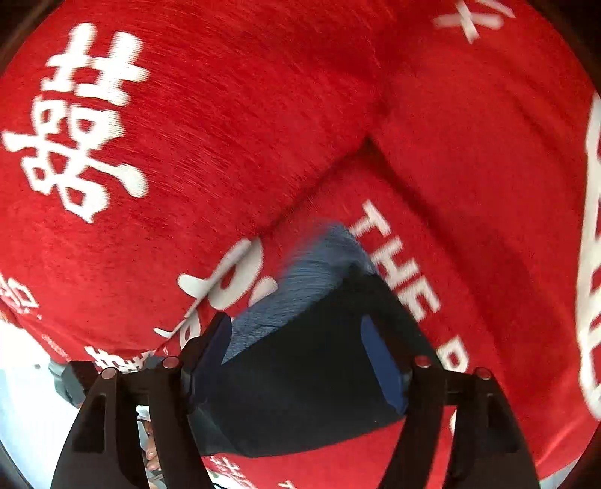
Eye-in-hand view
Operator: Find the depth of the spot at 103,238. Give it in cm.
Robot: 18.5 cm
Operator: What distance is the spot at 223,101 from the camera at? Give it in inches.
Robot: 5.0 in
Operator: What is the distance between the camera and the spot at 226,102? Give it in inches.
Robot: 5.0 in
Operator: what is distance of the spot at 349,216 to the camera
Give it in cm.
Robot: 18.2 cm
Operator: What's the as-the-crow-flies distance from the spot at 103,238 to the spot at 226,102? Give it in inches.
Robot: 7.5 in
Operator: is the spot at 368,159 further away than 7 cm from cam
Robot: Yes
